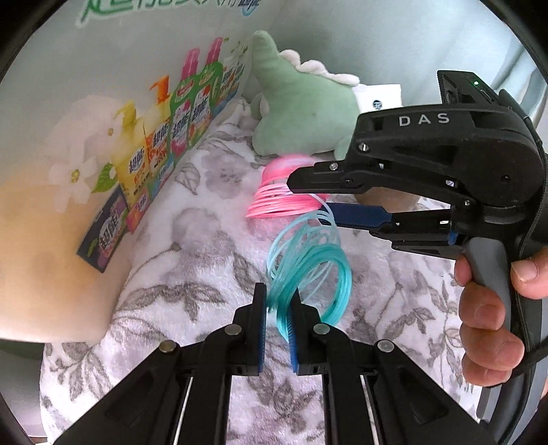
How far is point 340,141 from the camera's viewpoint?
0.647ft

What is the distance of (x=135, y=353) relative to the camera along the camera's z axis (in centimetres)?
10.2

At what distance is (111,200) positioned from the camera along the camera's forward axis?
92mm

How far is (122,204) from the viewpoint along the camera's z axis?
0.108 metres

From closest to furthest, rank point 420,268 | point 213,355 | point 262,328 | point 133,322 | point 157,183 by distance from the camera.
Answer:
point 213,355 < point 262,328 < point 133,322 < point 157,183 < point 420,268

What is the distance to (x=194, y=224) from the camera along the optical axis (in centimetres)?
16.2

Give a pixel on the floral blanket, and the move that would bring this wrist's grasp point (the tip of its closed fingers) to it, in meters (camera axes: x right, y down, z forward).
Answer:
[192, 274], offset (-0.056, -0.005, 0.010)

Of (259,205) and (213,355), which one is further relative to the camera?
(259,205)

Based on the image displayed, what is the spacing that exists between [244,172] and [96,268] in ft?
0.523

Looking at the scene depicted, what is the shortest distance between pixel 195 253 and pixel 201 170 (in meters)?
0.089

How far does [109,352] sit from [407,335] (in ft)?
0.788

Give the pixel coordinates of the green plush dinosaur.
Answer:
[301, 116]

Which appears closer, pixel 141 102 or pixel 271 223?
pixel 141 102

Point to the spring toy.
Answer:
[308,253]

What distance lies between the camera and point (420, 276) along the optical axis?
183 millimetres

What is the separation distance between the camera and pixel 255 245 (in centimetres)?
16.4

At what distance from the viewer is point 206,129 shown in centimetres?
20.8

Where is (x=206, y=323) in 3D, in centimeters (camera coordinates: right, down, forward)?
(-4.3, 6.0, 12.5)

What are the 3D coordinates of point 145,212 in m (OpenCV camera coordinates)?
(-0.100, -0.017, 0.146)
